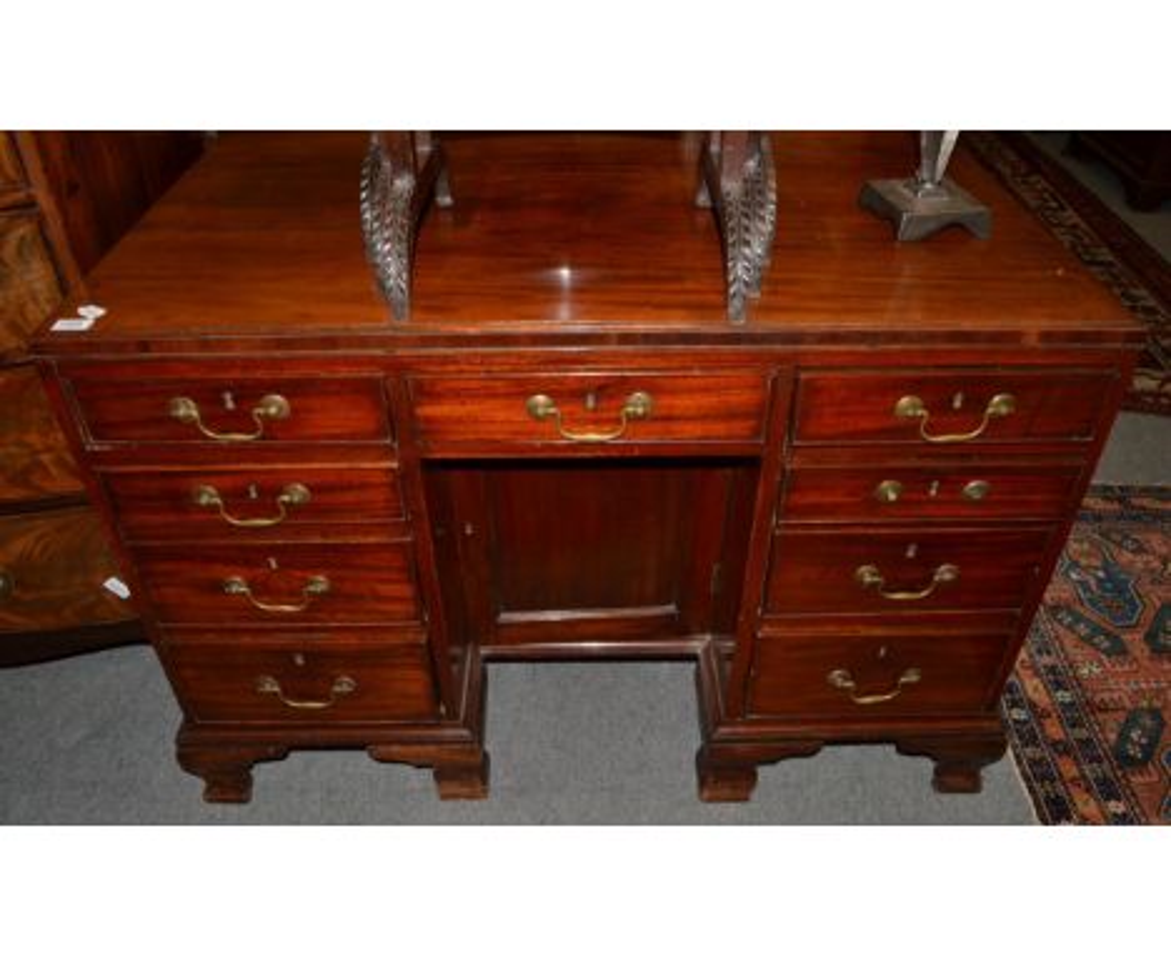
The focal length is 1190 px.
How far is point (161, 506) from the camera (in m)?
1.374
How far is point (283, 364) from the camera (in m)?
1.256
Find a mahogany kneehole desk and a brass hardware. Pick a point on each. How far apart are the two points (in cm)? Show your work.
Mahogany kneehole desk: pixel (586, 449), depth ≈ 132.9 cm
Brass hardware: pixel (591, 436), depth ≈ 131.7 cm
Difference in the image plane ≈ 1.5 cm
Depth difference = 132.9 − 131.7 = 1.2 cm
Distance = √(difference in the image plane² + depth difference²) = √(1.5² + 1.2²) = 1.9 cm
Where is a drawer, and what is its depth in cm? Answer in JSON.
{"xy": [589, 409], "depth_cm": 130.0}
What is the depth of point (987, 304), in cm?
127.6
